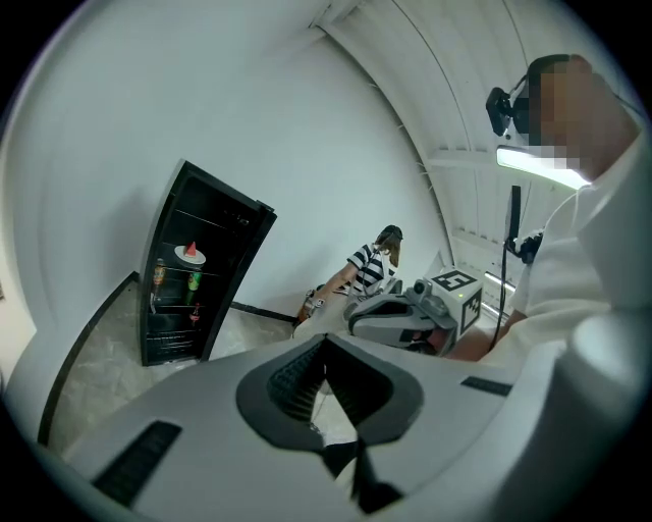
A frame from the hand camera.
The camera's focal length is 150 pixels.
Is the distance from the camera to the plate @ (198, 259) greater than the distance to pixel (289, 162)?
No.
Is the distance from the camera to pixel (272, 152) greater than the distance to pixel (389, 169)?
No.
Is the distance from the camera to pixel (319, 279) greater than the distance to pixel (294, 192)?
Yes.
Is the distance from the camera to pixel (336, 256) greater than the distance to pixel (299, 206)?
Yes.
